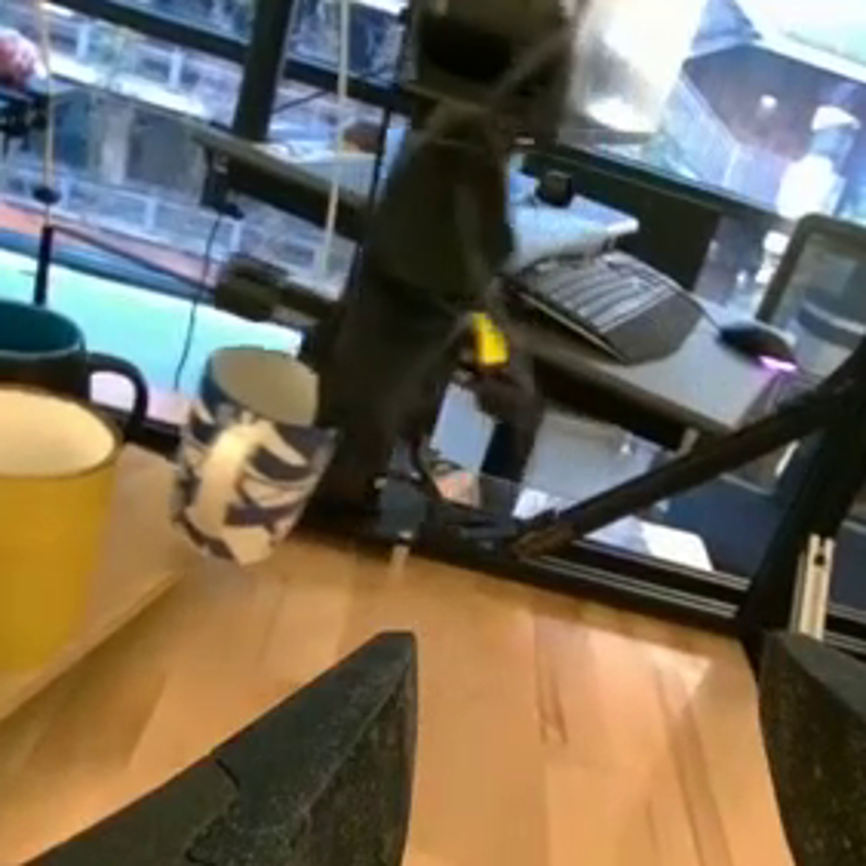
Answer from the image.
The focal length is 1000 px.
Is the width of the blue mug at (256, 449) above 0.1 m? True or false? false
How far apart are the yellow mug at (4, 459) and the blue mug at (256, 449) in real space, point to point? about 0.122 m
Need to know how long the blue mug at (256, 449) is before moving on. about 0.121 m
Range to the blue mug at (256, 449)? about 0.526 m
